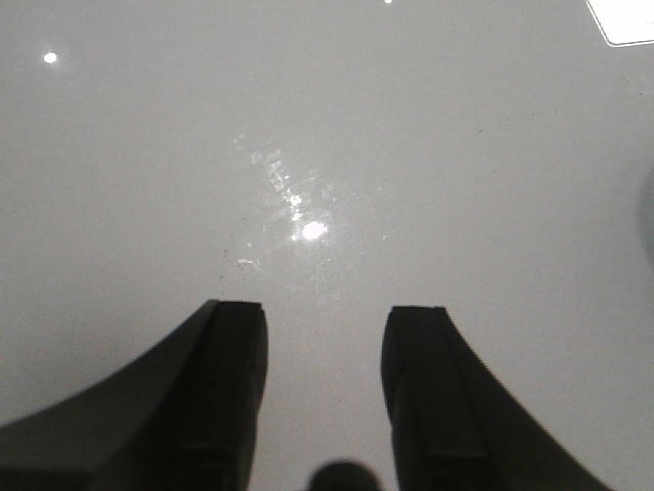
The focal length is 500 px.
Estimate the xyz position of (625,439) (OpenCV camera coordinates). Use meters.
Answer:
(0.168, 0.122, 0.284)

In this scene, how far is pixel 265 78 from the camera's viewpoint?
45.4 centimetres

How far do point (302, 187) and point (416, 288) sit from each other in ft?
0.388

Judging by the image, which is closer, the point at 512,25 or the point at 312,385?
the point at 312,385

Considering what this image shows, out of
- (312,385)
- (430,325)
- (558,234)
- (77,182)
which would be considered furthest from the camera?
(77,182)

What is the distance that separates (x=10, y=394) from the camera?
12.89 inches

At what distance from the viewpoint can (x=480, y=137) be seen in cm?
39.9

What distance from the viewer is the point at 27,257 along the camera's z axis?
0.380 metres

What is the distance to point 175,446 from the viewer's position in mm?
77

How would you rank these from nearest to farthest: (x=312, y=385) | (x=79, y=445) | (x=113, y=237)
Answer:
1. (x=79, y=445)
2. (x=312, y=385)
3. (x=113, y=237)

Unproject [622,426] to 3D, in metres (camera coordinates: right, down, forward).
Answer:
(0.168, 0.116, 0.288)

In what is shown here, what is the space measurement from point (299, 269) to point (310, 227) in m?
0.034

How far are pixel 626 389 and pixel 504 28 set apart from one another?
0.319 metres

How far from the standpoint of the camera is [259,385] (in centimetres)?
10.2

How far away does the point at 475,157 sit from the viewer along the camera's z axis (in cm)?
38.9

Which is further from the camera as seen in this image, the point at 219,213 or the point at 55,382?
the point at 219,213

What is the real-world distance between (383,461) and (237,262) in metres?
0.162

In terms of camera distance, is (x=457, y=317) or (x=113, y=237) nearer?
(x=457, y=317)

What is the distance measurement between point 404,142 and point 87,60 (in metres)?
0.319

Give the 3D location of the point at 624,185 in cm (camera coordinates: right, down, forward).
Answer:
(21.4, -2.7, 36.5)

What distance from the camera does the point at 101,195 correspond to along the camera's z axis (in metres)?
0.403

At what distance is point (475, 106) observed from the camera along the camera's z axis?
16.33 inches

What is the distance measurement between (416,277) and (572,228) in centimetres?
11.5
